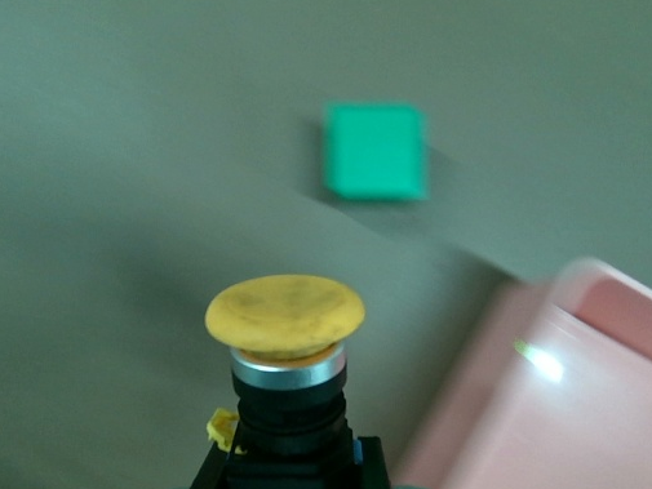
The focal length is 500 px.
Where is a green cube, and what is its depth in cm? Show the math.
Position in the image: (375, 147)
Endpoints: (326, 152), (424, 152)
Apparent size = 424 - 326 = 98 px
True size ~ 5.4 cm
Distance = focal length * true size / apparent size = 500 * 5.4 / 98 = 27.6 cm
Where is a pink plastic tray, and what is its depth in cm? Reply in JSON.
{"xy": [588, 416], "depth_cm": 32.4}
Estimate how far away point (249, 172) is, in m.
0.317
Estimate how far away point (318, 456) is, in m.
0.128
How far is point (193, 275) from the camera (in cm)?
31.9
